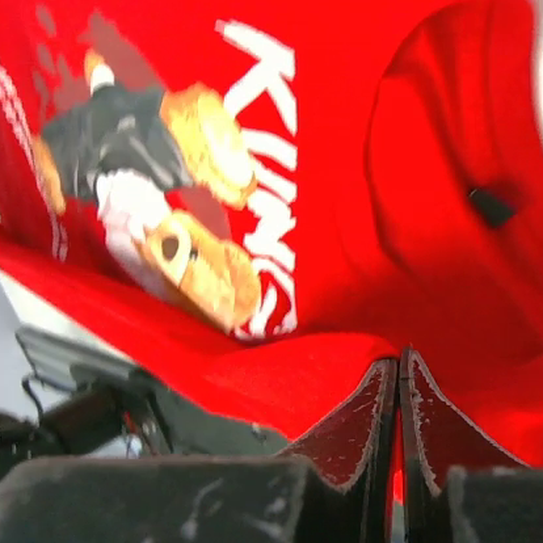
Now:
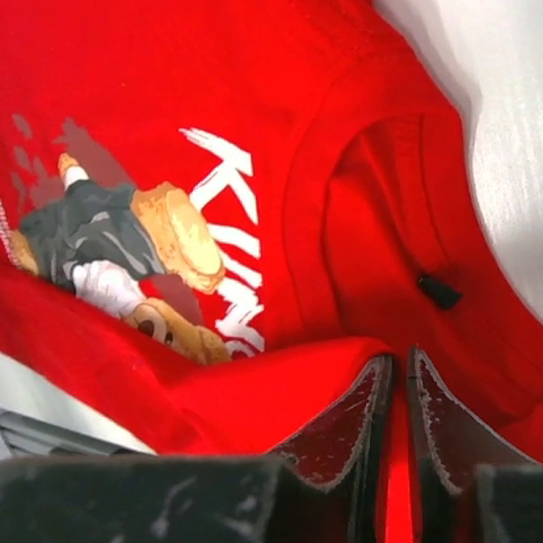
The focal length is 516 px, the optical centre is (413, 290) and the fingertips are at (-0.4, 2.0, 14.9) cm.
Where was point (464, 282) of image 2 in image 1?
[518, 198]
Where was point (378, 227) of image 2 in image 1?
[427, 131]
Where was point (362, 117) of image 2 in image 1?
[423, 9]
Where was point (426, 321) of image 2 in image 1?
[472, 244]
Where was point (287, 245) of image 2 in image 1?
[327, 160]
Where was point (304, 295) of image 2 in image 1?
[342, 214]
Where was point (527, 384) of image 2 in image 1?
out of view
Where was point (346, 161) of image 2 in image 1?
[401, 59]
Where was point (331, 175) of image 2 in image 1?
[382, 76]
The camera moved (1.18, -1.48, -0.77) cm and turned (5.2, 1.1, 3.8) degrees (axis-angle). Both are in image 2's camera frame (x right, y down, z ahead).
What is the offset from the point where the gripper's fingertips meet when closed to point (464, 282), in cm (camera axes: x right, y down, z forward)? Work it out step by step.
Match in image 1: (518, 198)
Lens distortion: small
Corrected for the turn = (518, 198) rotated by (-5.2, -1.1, -3.8) degrees = (502, 240)
Disparity in y = 240 - 282 = -42 px
Pixels from centre = 240 - 290 = -50 px
Depth = (focal length * move down - pixels from centre * move ahead) / disparity = (516 * (-1.48) - (-50) * (-0.77)) / (-42) = (-763.68 - 38.5) / (-42) = -802.18 / (-42) = 19.1 cm
Right of the camera = (x - centre x) * depth / focal length = (464 - 413) * 19.1 / 516 = 1.9 cm
Down from the camera = (y - centre y) * depth / focal length = (282 - 290) * 19.1 / 516 = -0.3 cm
Offset = (right, down, depth) - fingertips = (1.9, -0.3, 19.1) - (-0.4, 2.0, 14.9) = (2.3, -2.3, 4.2) cm
Between the fingers? no
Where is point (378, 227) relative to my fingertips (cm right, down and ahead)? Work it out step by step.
Match in image 1: (427, 131)
Lens distortion: small
Corrected for the turn = (427, 131) rotated by (-5.2, -1.1, -3.8) degrees = (408, 181)
Disparity in y = 181 - 227 = -46 px
Pixels from centre = 181 - 290 = -109 px
Depth = (focal length * move down - pixels from centre * move ahead) / disparity = (516 * (-1.48) - (-109) * (-0.77)) / (-46) = (-763.68 - 83.93) / (-46) = -847.61 / (-46) = 18.4 cm
Right of the camera = (x - centre x) * depth / focal length = (378 - 413) * 18.4 / 516 = -1.2 cm
Down from the camera = (y - centre y) * depth / focal length = (227 - 290) * 18.4 / 516 = -2.2 cm
Offset = (right, down, depth) - fingertips = (-1.2, -2.2, 18.4) - (-0.4, 2.0, 14.9) = (-0.8, -4.2, 3.5) cm
Between the fingers? no
